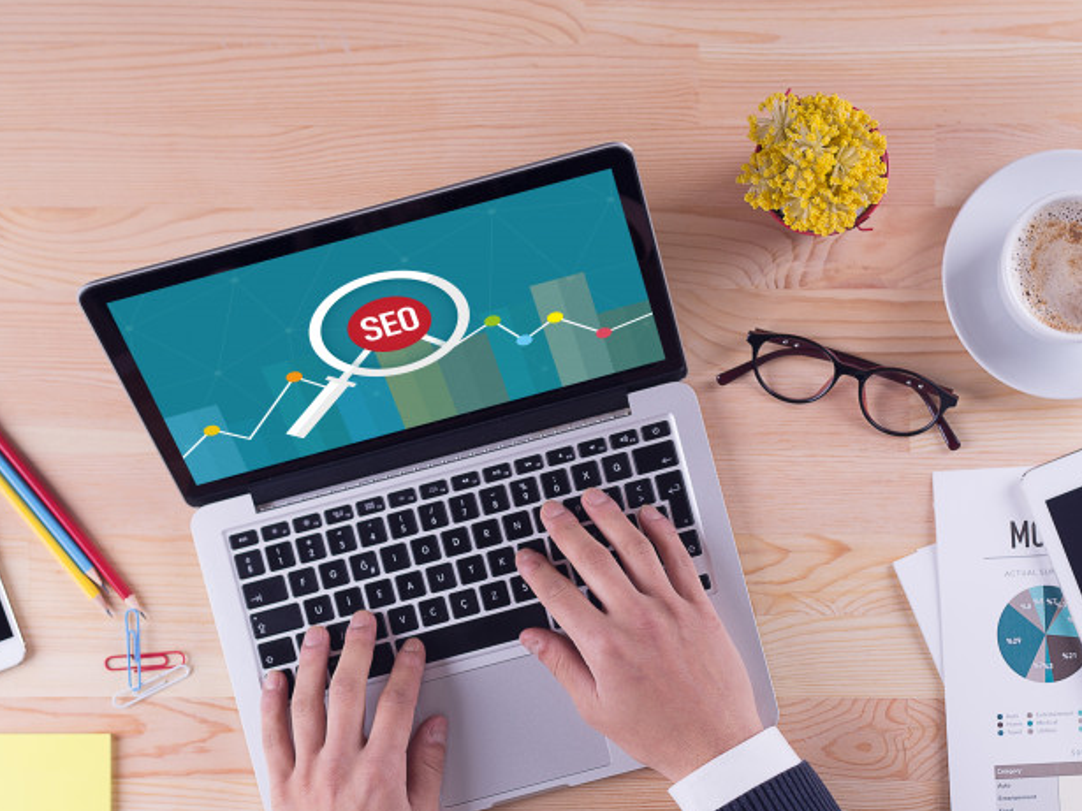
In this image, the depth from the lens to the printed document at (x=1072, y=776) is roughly 81.6 cm.
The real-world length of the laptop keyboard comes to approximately 27.2 cm.
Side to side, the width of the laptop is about 34.5 cm.
